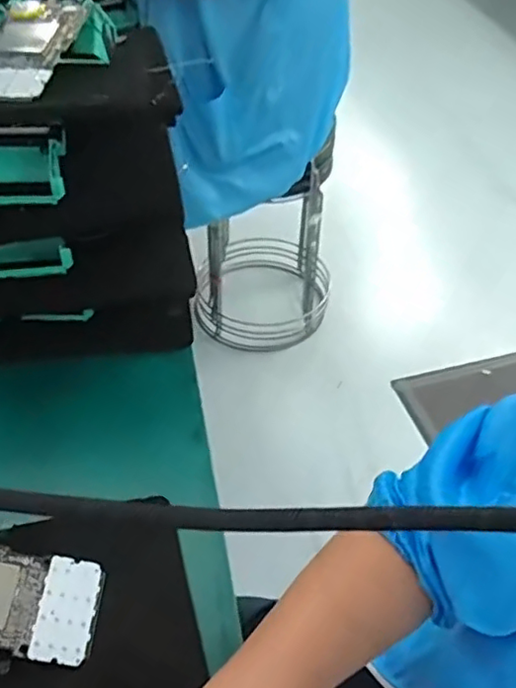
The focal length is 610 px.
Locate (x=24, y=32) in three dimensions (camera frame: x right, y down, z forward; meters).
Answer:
(-0.175, -0.231, 0.466)

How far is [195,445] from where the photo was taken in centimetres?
49.0

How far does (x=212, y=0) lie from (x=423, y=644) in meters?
0.95

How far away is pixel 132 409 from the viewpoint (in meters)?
0.52

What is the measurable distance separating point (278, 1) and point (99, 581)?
96.3 centimetres

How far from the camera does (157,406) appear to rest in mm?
516

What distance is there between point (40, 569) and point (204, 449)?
15.8cm

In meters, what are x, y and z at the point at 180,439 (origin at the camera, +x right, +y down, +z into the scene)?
(-0.064, 0.079, 0.495)

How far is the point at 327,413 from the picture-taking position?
1704 mm

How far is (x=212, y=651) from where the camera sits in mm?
370

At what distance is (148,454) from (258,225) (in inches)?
56.97

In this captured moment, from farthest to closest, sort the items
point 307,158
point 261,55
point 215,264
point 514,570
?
point 215,264, point 307,158, point 261,55, point 514,570

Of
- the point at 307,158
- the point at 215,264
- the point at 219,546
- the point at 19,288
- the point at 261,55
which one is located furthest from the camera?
the point at 215,264

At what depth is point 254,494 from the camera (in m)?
1.63

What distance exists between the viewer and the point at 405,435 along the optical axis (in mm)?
1660

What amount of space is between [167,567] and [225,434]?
1.25 meters

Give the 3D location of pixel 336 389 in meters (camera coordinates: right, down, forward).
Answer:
(0.219, 0.131, 1.701)

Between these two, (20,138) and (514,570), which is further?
(20,138)

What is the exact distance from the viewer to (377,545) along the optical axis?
14.14 inches

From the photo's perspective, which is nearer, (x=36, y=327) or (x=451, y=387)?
(x=36, y=327)

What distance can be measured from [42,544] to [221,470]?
1251 mm

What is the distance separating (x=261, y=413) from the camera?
1.69 m

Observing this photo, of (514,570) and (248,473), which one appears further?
(248,473)
